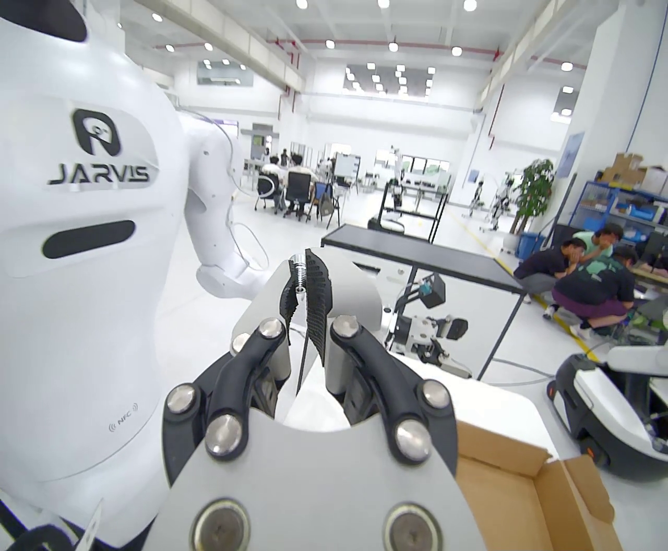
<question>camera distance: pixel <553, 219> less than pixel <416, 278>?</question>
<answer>No.</answer>
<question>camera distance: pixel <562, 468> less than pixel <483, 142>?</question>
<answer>Yes.</answer>
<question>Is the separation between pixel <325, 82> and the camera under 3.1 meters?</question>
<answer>No.</answer>
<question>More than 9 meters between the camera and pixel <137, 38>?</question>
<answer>No.</answer>
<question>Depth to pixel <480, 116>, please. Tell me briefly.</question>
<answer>The depth is 5.92 meters.</answer>
